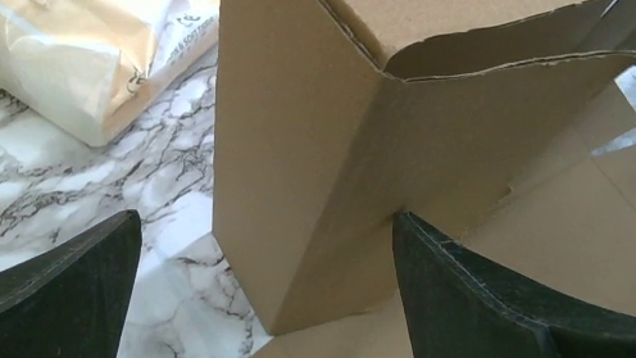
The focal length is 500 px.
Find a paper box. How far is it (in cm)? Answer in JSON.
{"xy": [418, 32], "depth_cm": 9.0}
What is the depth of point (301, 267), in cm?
16.4
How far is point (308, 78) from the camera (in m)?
0.112
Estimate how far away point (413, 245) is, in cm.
12.9
